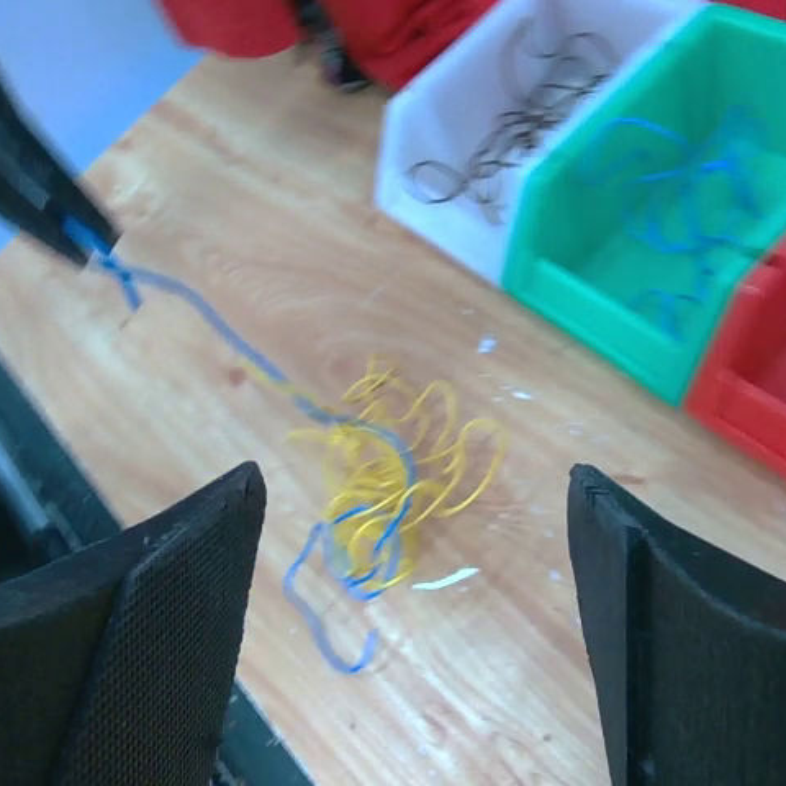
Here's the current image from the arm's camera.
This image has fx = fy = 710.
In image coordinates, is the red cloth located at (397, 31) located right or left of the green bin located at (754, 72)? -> left
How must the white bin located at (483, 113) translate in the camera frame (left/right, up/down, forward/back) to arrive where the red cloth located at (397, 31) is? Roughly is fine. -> left: 6 centimeters, up: 7 centimeters, forward: 3 centimeters
